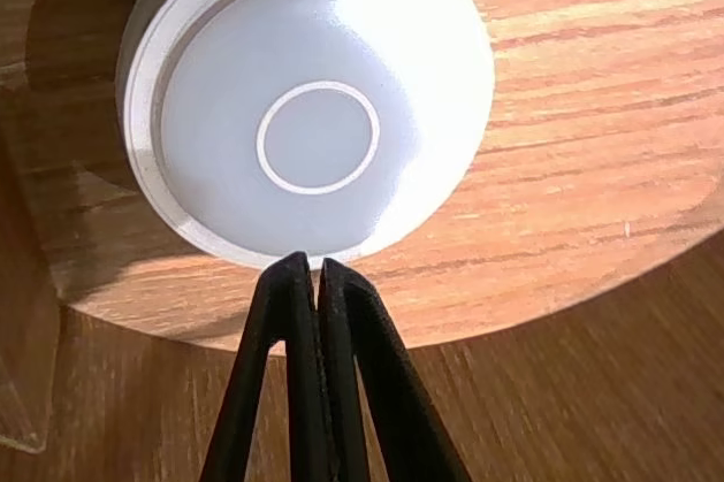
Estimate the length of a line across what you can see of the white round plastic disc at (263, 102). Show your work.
True span ≈ 8.3 cm
Edge pixels: (116, 79), (483, 137)
Span in pixels = √((483 − 116)² + (137 − 79)²) = 372 px
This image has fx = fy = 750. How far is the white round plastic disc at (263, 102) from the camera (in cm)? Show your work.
Depth = focal length × true span / span in pixels = 750 × 8.3 / 372 = 16.7 cm
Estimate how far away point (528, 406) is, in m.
0.242
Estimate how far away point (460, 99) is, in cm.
16.5
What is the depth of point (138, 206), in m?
0.226
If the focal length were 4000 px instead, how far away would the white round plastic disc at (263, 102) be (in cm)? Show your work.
Depth = focal length × true span / span in pixels = 4000 × 8.3 / 372 = 89.2 cm
